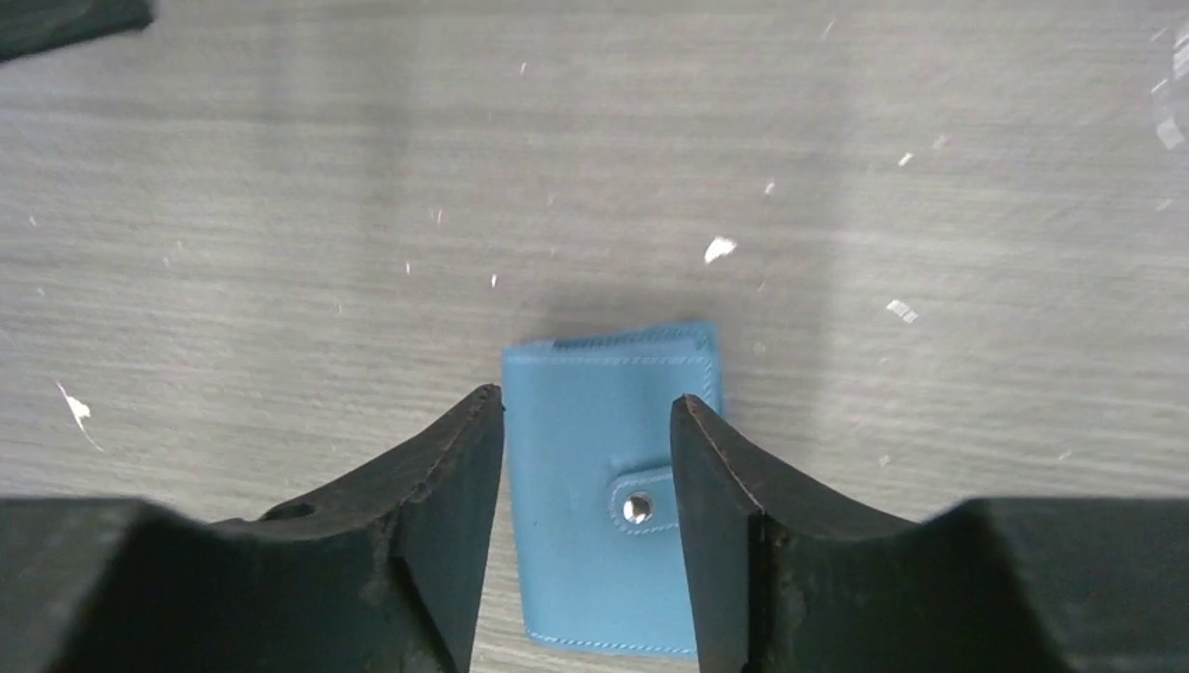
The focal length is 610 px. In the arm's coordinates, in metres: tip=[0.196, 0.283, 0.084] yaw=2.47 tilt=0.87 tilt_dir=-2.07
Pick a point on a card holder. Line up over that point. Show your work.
Card holder: pixel (592, 389)
Going straight down, the gripper lands at: (621, 384)
Offset right in the image ≈ -0.010 m
Offset up in the image ≈ -0.002 m
Image right, in the arm's axes = (cos(yaw), sin(yaw)) = (cos(2.47), sin(2.47)) = (-0.783, 0.622)
Image up, in the arm's axes = (-sin(yaw), cos(yaw)) = (-0.622, -0.783)
Move = offset right · image right + offset up · image up = -0.010 · (-0.783, 0.622) + (-0.002) · (-0.622, -0.783) = (0.009, -0.005) m
Goal = tip + move = (0.196, 0.283) + (0.009, -0.005) = (0.205, 0.278) m
Distance to move = √(0.009² + (-0.005)²) = 0.010 m
Lined up before moving (within 0.02 m)? 0.010 < 0.02, so yes
